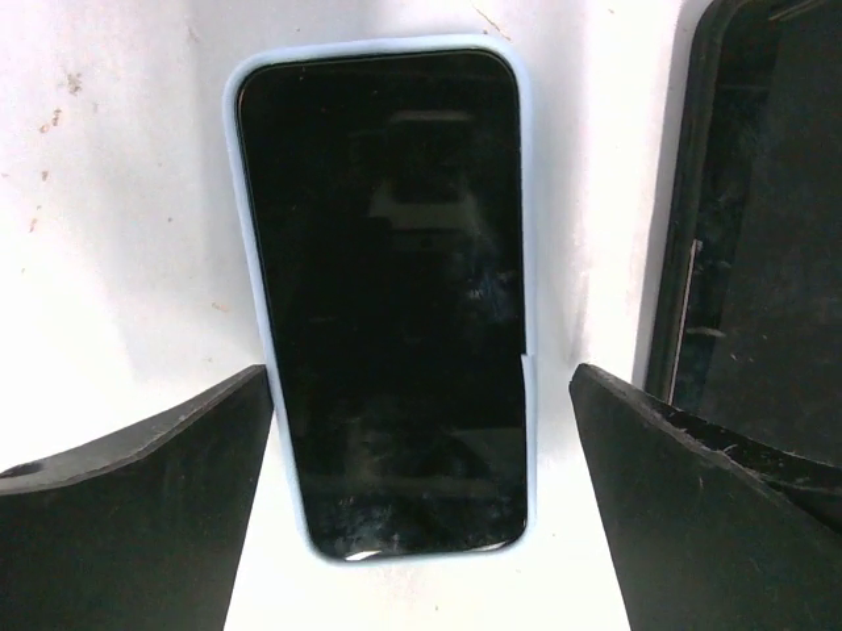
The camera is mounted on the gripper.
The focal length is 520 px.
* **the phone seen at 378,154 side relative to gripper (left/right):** Left
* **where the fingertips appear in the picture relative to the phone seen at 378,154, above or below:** Below
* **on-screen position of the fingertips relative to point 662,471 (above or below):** Above
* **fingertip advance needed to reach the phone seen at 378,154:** 35 millimeters
